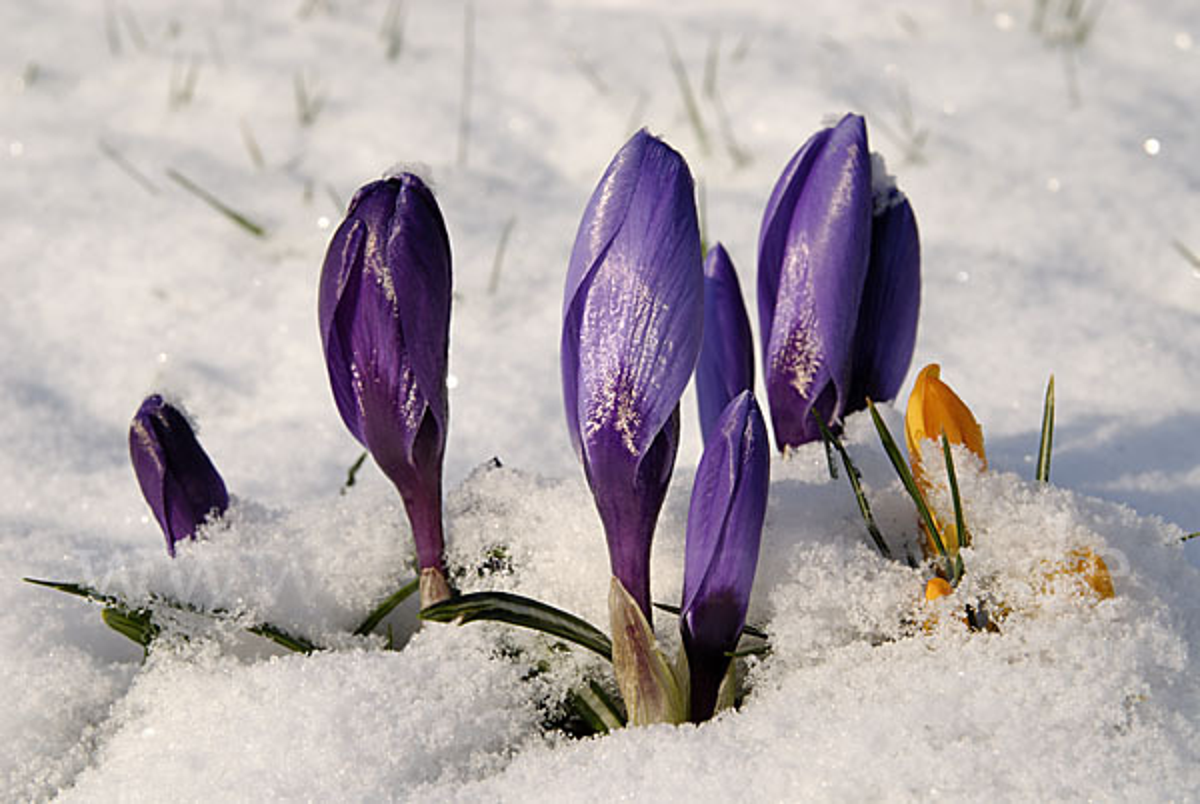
How far is the green leaf blade at (521, 617) to the yellow crocus flower at (931, 427)?
1) 0.025 m 2) 0.052 m 3) 0.109 m 4) 0.012 m
2
How far is the green sheath at flower base at (643, 665) to the grass blade at (177, 607)?
1) 0.260 m 2) 0.559 m 3) 0.121 m 4) 0.056 m
4
Does the striped purple petal at (633, 343) have a width larger than 0.03 m?
1) Yes 2) No
2
